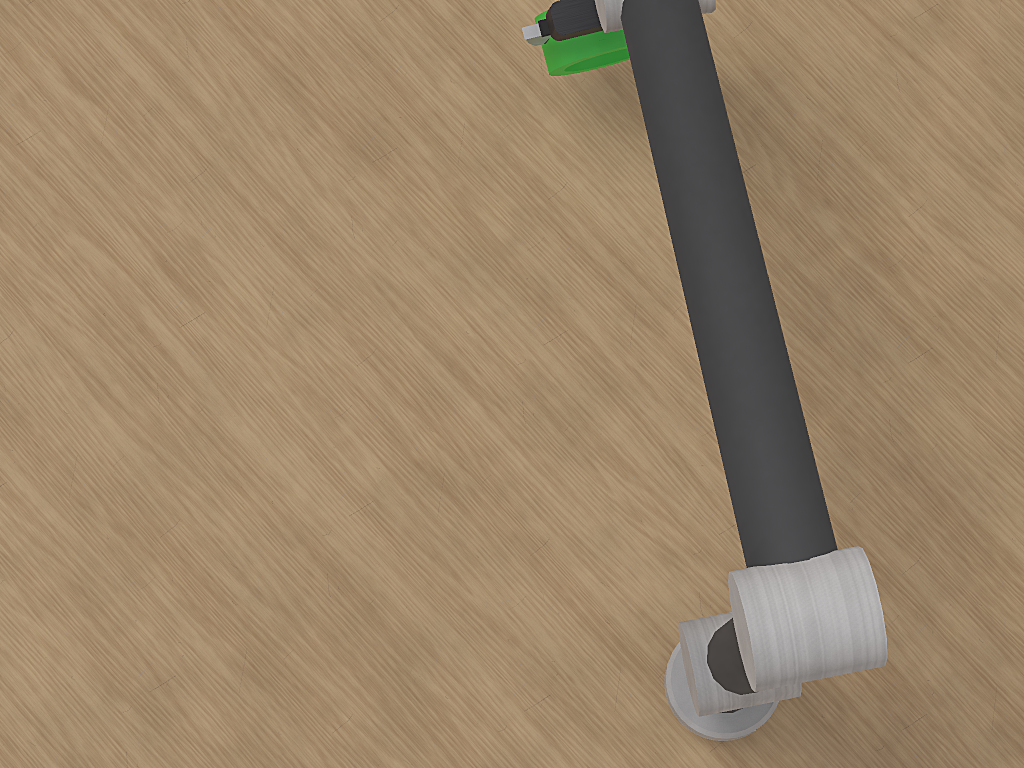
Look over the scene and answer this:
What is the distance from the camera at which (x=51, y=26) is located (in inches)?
91.48

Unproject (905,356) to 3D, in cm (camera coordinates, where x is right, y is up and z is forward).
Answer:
(35.1, 2.5, 225.1)

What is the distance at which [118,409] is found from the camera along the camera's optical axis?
2244mm

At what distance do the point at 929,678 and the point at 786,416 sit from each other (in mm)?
643

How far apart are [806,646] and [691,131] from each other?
1.316ft

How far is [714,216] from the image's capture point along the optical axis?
1.705 meters

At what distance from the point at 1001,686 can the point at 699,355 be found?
2.150 feet

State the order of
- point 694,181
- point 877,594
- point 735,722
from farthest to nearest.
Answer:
point 735,722, point 694,181, point 877,594

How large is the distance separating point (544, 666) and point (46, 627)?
0.436 metres

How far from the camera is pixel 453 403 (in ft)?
7.362

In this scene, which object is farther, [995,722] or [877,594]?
[995,722]

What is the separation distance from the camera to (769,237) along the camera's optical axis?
227.6 centimetres

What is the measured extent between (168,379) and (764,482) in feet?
2.657

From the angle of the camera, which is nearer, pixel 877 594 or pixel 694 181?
pixel 877 594

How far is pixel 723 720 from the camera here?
2147mm

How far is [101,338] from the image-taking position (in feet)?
7.411

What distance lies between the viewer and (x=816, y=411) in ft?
7.351

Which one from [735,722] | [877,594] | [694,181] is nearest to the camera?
[877,594]

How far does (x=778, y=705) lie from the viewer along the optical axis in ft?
7.166

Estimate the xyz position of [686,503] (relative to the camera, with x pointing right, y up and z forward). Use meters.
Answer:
(0.154, -0.105, 2.223)

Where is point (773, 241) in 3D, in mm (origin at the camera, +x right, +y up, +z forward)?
(236, 128, 2275)

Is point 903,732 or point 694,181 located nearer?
point 694,181

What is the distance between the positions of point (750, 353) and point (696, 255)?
0.090m
